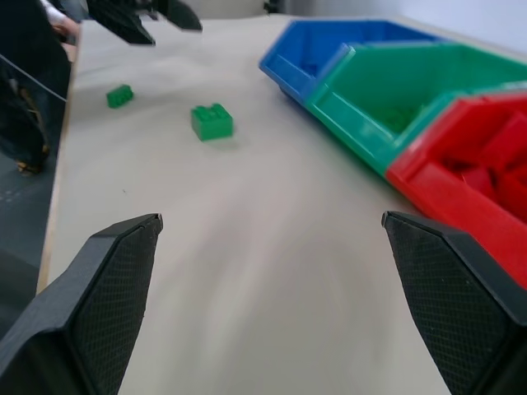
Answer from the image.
Starting at the middle of the photo, does the path to the block located at 121,95 head towards or away from the right border?
away from

On a slide of this picture viewed from its printed side, which way from the green brick located at 212,123 is the block located at 121,95, left or right?
left

